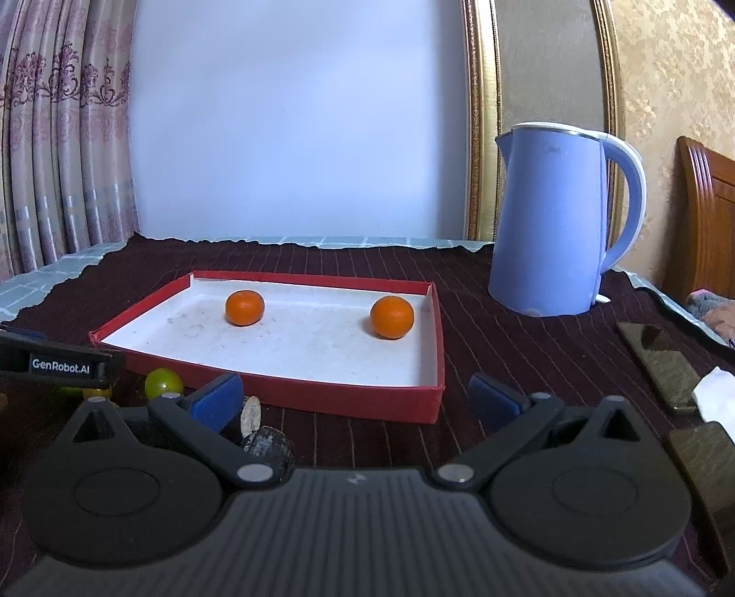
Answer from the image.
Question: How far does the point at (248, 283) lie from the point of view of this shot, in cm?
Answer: 41.5 cm

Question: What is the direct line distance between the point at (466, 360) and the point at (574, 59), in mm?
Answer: 812 mm

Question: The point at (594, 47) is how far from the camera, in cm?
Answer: 52.5 cm

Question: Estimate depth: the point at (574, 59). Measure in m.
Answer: 0.561 m

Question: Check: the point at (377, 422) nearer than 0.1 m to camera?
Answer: No

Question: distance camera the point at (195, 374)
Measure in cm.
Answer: 23.4 cm

